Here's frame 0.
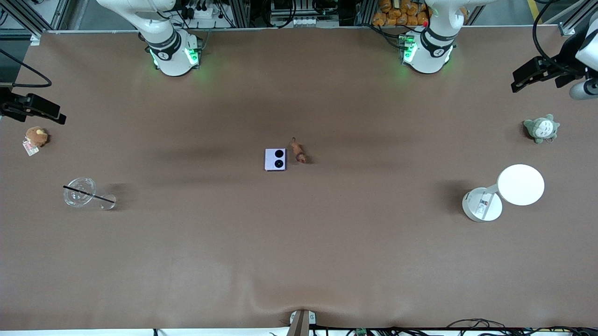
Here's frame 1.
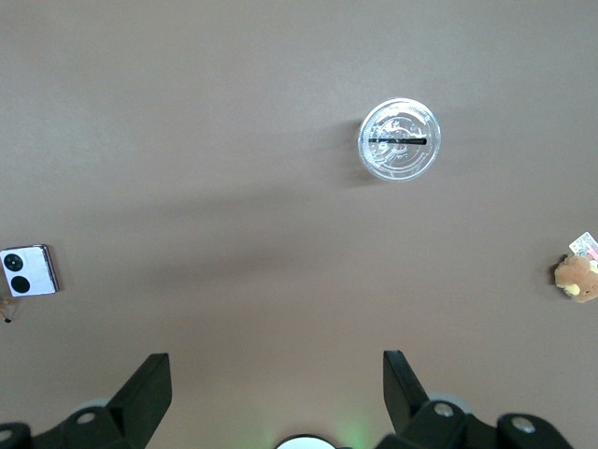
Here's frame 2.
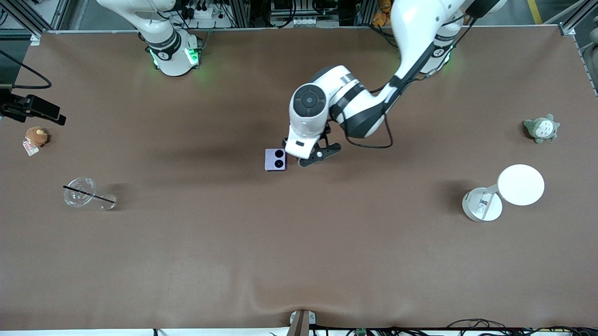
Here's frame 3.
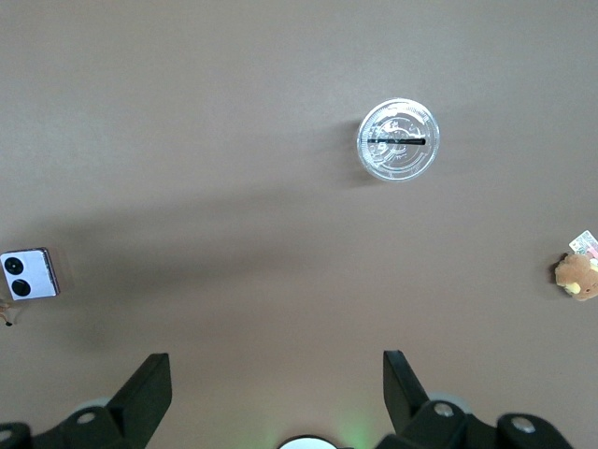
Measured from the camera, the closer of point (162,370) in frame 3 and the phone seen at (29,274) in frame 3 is point (162,370) in frame 3.
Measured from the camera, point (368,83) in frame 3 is 544 mm away.
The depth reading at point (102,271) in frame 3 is 624 mm.
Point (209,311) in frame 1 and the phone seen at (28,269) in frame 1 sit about 310 mm from each other.
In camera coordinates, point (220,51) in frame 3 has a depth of 538 mm.
